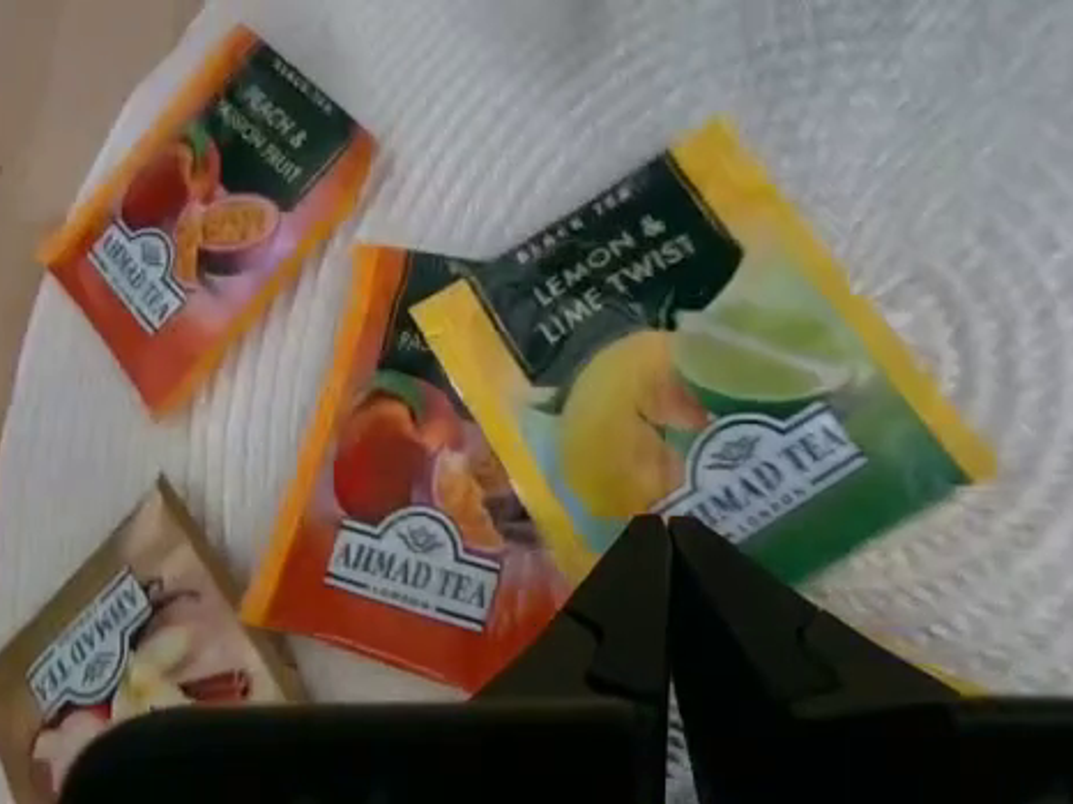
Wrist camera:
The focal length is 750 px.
Input: Horizontally in the photo, is the path from the orange peach packet located at 173,254 to the yellow lemon-lime packet located at 687,381 to the right or to the left?
Output: right
Input: Compared to the vanilla packet located at 134,646, is the yellow lemon-lime packet located at 687,381 more to the left or to the right in this photo?
Output: right
Input: To place the orange peach packet located at 173,254 at the vanilla packet located at 134,646, would a person move it down or up in the picture?
Output: down
Input: Is the yellow lemon-lime packet located at 687,381 thinner than 10 centimeters in width? Yes or no?
Output: yes
Input: Up or down: where is the orange peach packet located at 173,254 in the image relative to the yellow lemon-lime packet located at 687,381?
Output: up
